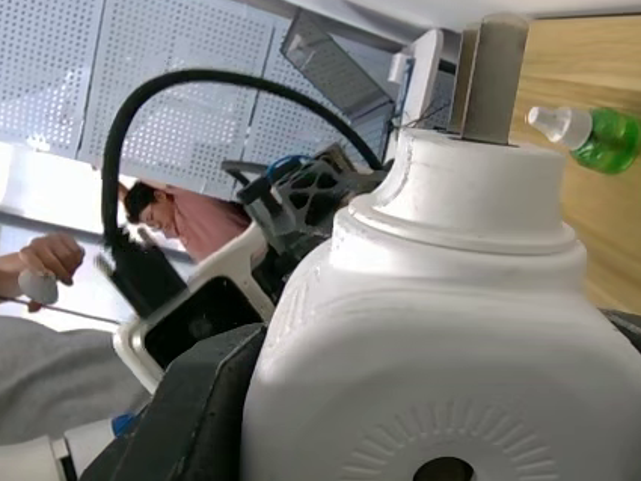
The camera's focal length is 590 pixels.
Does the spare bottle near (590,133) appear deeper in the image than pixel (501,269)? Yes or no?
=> Yes.
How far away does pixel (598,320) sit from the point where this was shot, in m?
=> 0.073m.
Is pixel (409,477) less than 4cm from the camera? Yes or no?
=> No.
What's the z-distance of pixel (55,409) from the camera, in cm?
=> 88.0cm.
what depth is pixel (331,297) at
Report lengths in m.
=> 0.076m.
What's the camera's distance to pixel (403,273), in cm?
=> 7.5cm.
